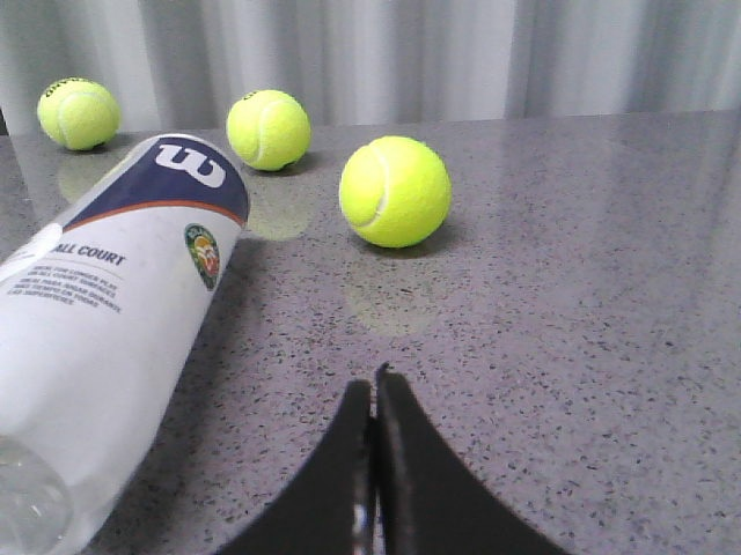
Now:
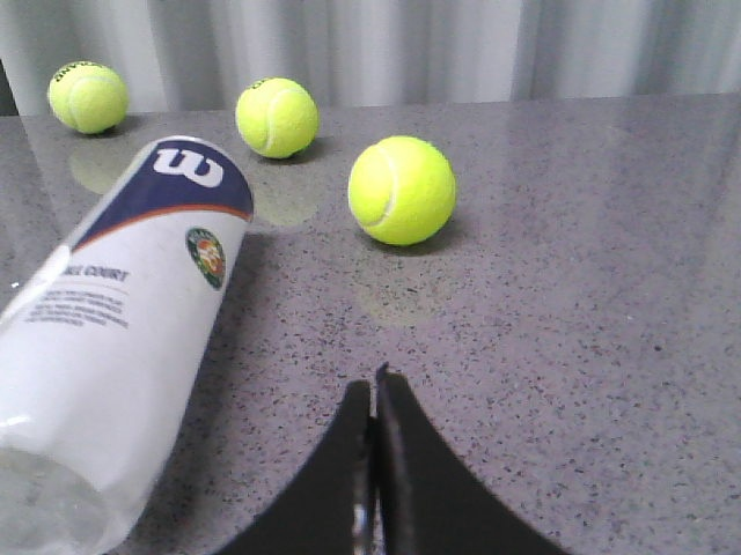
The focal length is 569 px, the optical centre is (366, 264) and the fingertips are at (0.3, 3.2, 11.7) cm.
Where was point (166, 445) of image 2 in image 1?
[146, 440]
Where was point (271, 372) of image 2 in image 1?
[253, 371]
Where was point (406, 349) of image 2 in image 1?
[400, 347]
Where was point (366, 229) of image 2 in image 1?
[358, 231]
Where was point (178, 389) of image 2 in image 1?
[164, 381]
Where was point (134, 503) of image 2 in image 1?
[105, 503]
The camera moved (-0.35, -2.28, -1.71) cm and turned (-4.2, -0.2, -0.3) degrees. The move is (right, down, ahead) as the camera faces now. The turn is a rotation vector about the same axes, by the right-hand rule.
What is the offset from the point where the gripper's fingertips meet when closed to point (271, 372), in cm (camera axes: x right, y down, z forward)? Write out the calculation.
In image 1: (253, 371)
Lens distortion: small
Corrected for the turn = (253, 371) rotated by (4.2, 0.2, 0.3) degrees = (256, 328)
Disparity in y = 328 − 372 = -44 px
Pixels from centre = 328 − 264 = 64 px
Depth = (focal length × move down − pixels from centre × move ahead) / disparity = (569 × (-2.28) − 64 × (-1.71)) / (-44) = (-1297.32 − (-109.44)) / (-44) = -1187.88 / (-44) = 27.0 cm
Right of the camera = (x − centre x) × depth / focal length = (271 − 366) × 27.0 / 569 = -4.5 cm
Down from the camera = (y − centre y) × depth / focal length = (372 − 264) × 27.0 / 569 = 5.1 cm
From the fingertips = (right, down, depth) − fingertips = (-4.5, 5.1, 27.0) − (0.3, 3.2, 11.7) = (-4.8, 1.9, 15.3) cm
Is that point where the fingertips would close? no
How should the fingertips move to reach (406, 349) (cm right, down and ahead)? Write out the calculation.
In image 1: (400, 347)
Lens distortion: small
Corrected for the turn = (400, 347) rotated by (4.2, 0.2, 0.3) degrees = (401, 305)
Disparity in y = 305 − 349 = -44 px
Pixels from centre = 305 − 264 = 41 px
Depth = (focal length × move down − pixels from centre × move ahead) / disparity = (569 × (-2.28) − 41 × (-1.71)) / (-44) = (-1297.32 − (-70.11)) / (-44) = -1227.21 / (-44) = 27.9 cm
Right of the camera = (x − centre x) × depth / focal length = (406 − 366) × 27.9 / 569 = 2.0 cm
Down from the camera = (y − centre y) × depth / focal length = (349 − 264) × 27.9 / 569 = 4.2 cm
From the fingertips = (right, down, depth) − fingertips = (2.0, 4.2, 27.9) − (0.3, 3.2, 11.7) = (1.7, 1.0, 16.2) cm
Is that point where the fingertips would close? no
